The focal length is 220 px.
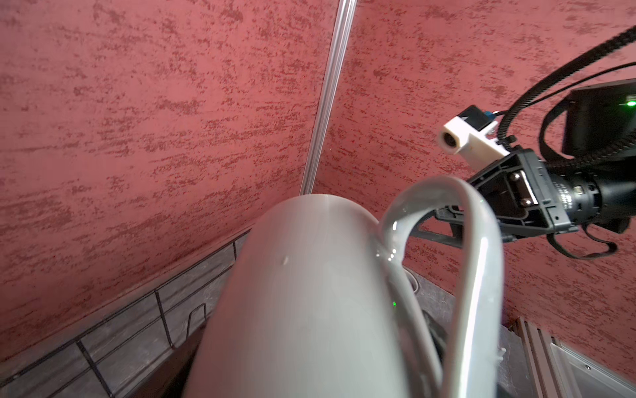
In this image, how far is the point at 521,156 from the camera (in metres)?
0.189

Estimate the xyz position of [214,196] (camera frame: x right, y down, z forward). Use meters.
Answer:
(-0.232, -0.002, 0.511)

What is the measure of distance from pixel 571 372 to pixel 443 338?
763 mm

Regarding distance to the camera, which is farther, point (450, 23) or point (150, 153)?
point (450, 23)

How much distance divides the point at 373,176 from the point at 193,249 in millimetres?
542

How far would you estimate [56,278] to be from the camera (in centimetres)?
33.1

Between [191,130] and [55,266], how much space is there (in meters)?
0.269

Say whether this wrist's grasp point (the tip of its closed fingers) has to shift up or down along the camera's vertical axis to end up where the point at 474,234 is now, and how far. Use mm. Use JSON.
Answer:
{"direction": "up", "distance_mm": 42}

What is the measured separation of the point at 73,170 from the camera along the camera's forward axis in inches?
11.51

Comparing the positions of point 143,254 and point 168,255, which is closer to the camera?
point 143,254

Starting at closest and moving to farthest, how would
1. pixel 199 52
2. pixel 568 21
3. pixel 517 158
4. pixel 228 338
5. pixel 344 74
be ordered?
1. pixel 228 338
2. pixel 517 158
3. pixel 199 52
4. pixel 568 21
5. pixel 344 74

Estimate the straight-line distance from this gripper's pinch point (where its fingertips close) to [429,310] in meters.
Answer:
0.585

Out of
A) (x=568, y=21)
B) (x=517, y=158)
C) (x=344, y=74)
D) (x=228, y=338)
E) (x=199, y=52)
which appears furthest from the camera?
(x=344, y=74)

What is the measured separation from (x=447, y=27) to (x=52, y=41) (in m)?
0.685

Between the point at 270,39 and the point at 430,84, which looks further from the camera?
the point at 430,84

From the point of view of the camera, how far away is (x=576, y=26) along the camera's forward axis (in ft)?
1.381

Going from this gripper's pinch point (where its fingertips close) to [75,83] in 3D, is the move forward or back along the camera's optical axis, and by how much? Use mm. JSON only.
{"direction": "forward", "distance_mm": 167}

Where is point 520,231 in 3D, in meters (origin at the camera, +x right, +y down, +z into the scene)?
(0.168, 0.026, 0.183)

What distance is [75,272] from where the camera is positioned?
346mm

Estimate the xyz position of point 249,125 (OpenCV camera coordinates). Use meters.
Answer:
(-0.151, -0.153, 0.509)

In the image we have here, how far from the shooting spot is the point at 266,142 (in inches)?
22.95

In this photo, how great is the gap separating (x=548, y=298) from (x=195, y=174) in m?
0.882

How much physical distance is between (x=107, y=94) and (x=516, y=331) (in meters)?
0.975

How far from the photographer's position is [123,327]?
1.226 ft

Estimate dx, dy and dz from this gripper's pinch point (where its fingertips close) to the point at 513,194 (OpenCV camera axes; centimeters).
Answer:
(17.1, -5.3, 9.7)

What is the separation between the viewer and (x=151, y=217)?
409 millimetres

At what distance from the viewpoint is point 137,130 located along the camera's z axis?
332 mm
